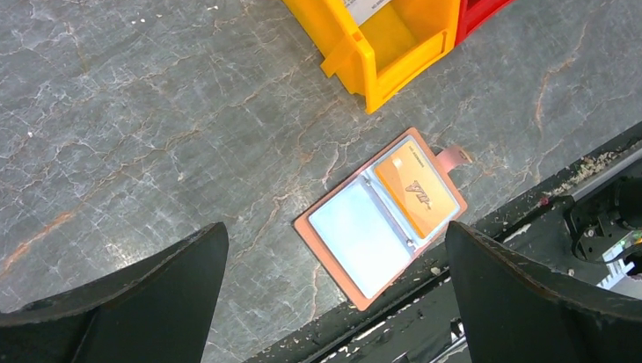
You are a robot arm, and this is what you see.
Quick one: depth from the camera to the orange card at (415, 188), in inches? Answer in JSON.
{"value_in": 14.6}

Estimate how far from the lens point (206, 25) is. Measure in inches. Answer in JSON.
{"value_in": 13.1}

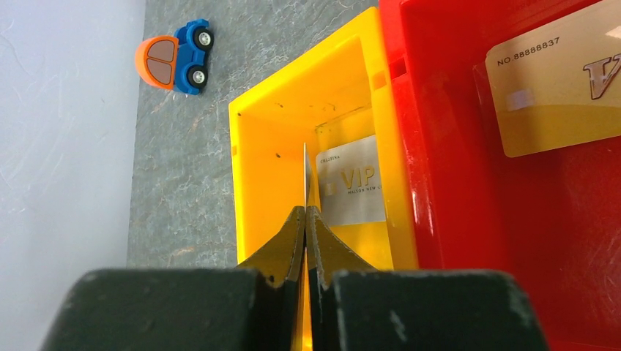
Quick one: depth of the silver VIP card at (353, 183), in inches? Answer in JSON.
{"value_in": 8.5}

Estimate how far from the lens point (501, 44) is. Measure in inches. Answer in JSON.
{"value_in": 6.2}

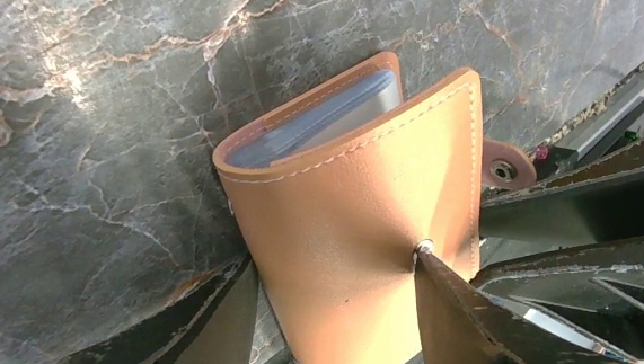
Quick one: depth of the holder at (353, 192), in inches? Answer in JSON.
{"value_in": 4.8}

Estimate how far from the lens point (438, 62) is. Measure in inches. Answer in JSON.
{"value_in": 7.6}

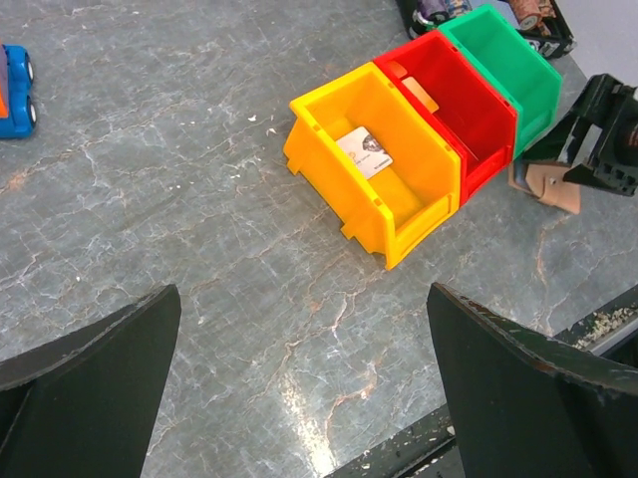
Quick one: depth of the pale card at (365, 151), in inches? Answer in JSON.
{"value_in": 18.9}

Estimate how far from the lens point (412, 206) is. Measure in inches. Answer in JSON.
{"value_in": 19.4}

